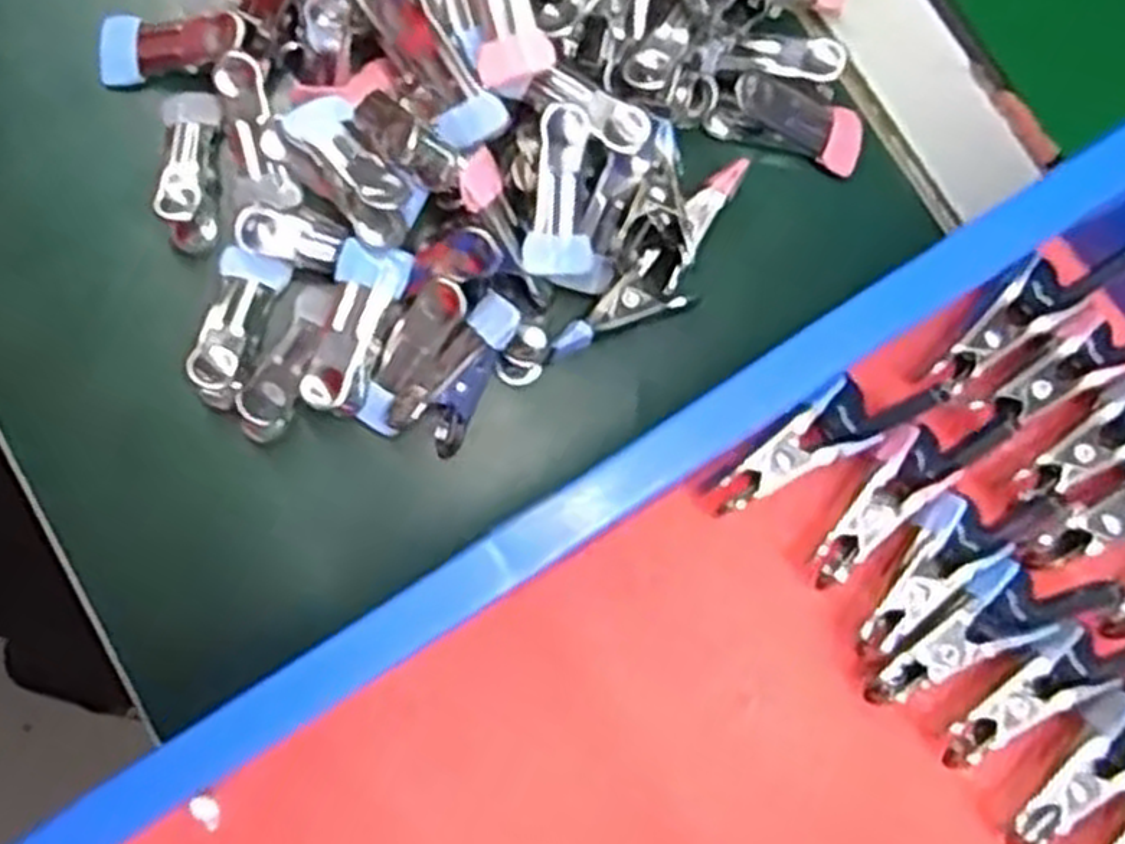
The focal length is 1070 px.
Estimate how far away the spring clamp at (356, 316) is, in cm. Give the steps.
Endpoints: (382, 250), (332, 414)
Physical size ~ 5.3 cm
Apparent size = sqrt((382 - 332)**2 + (414 - 250)**2) = 171 px
Distance from the camera = focal length * physical size / apparent size = 1070 * 5.3 / 171 = 33.2 cm
